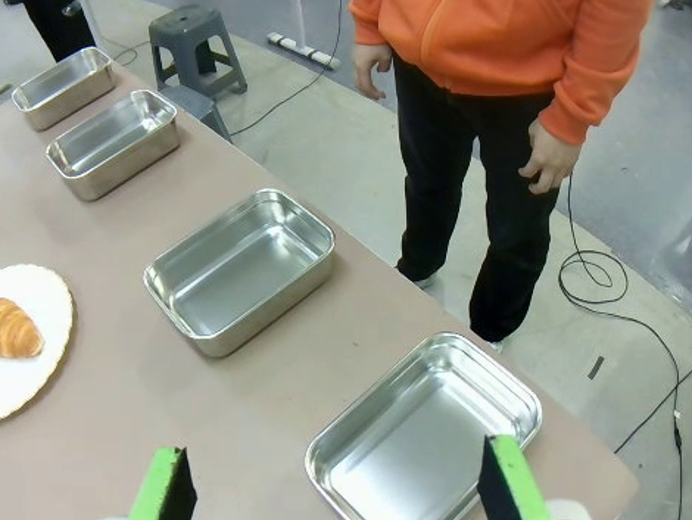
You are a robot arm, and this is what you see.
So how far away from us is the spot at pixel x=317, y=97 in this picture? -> The depth is 2.25 meters.
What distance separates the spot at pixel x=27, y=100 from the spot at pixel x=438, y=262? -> Looks like 1.14 meters.
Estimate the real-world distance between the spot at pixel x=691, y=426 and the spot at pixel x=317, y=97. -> Close to 1.90 meters.
